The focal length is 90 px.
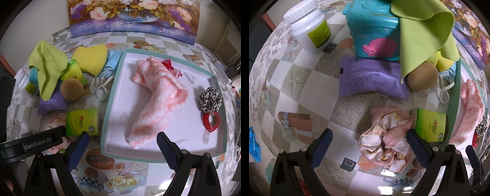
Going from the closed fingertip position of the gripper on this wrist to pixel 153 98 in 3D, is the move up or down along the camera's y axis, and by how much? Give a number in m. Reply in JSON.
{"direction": "up", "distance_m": 0.049}

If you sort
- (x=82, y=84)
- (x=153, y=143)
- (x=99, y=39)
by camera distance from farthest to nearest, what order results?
(x=99, y=39), (x=82, y=84), (x=153, y=143)

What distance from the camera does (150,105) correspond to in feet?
0.442

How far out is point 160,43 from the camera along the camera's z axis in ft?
0.830

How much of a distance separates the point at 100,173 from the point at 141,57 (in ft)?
0.886

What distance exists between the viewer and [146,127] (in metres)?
0.128

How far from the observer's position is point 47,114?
17.4 centimetres

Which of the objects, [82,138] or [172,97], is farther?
[172,97]

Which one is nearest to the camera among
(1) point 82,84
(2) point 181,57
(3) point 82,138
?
(3) point 82,138

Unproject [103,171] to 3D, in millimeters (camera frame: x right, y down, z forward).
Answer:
(-33, 115, 131)

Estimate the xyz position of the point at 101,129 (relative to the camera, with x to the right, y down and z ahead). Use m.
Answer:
(-0.037, 0.042, 0.159)

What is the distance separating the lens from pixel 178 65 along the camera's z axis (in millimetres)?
198

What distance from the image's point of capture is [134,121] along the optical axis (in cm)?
16.0

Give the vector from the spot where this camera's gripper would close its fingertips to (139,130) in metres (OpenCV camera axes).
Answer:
(0.024, -0.002, 0.002)

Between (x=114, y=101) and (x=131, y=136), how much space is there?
0.071 m

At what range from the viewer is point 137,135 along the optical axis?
0.132 metres

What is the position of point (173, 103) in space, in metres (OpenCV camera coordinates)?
(0.090, -0.004, 0.144)

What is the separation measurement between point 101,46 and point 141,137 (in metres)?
0.197

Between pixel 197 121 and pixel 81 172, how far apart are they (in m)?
0.258

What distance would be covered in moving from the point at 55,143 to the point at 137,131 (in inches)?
4.71

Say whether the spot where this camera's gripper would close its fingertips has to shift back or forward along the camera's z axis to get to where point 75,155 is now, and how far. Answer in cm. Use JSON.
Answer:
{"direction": "back", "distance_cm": 6.0}

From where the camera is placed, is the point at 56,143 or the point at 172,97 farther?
the point at 172,97

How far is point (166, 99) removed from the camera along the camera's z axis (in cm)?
12.5

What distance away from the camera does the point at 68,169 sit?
2.03 inches

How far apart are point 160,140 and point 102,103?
125 mm

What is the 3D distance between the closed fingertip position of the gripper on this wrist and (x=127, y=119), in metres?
0.037

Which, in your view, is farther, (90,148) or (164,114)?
(90,148)
